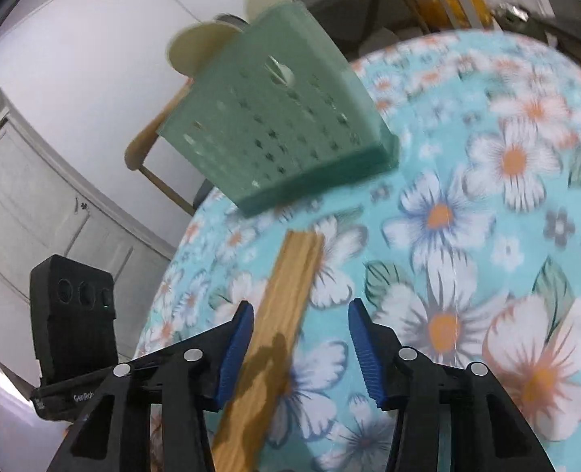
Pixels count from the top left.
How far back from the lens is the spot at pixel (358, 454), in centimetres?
6.9 centimetres
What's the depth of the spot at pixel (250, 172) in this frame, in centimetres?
21.3 centimetres
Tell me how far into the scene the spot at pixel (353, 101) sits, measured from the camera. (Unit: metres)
0.136 metres
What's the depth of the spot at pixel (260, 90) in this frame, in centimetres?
14.6 centimetres
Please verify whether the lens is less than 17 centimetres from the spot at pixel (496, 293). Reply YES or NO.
YES
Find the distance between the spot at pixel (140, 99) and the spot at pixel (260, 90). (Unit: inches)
61.0 inches
